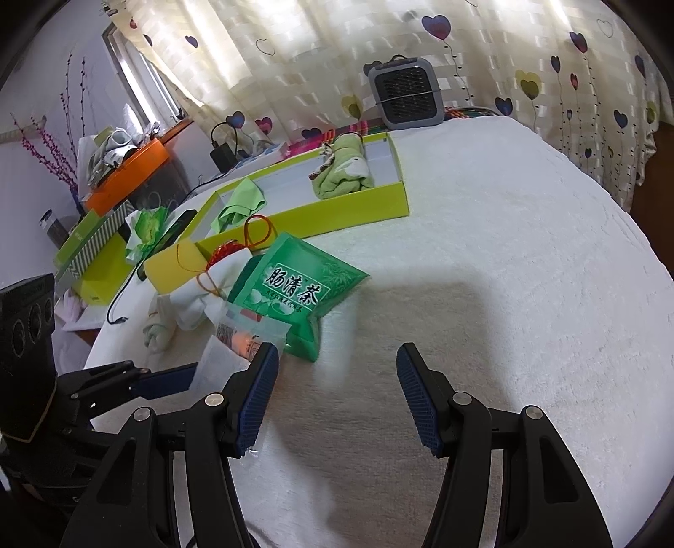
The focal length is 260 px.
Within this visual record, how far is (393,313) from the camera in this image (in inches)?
6.15

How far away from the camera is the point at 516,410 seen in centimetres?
9.1

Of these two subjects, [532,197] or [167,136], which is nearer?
[532,197]

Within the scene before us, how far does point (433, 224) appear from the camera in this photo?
0.196 m

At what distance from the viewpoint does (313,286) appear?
6.24 inches

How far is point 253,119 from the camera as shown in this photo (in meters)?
0.530

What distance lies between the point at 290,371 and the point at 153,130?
0.726m

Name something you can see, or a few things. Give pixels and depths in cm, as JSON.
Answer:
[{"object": "pouch", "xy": [295, 287], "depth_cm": 16.0}]

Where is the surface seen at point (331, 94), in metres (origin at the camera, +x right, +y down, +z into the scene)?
(-0.008, -0.422, 0.471)

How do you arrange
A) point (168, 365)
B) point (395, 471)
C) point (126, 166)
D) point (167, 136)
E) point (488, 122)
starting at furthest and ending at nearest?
point (167, 136), point (126, 166), point (488, 122), point (168, 365), point (395, 471)

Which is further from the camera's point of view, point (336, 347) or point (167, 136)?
point (167, 136)

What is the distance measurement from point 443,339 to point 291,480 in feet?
0.373

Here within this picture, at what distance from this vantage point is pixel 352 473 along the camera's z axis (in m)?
0.101

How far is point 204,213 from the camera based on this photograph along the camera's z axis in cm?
33.7

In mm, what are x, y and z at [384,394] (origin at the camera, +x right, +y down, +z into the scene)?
(26, 58, 124)

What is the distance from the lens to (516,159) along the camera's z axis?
0.221 metres

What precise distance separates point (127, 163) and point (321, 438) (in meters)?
0.681

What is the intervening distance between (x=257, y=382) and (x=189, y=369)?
99mm
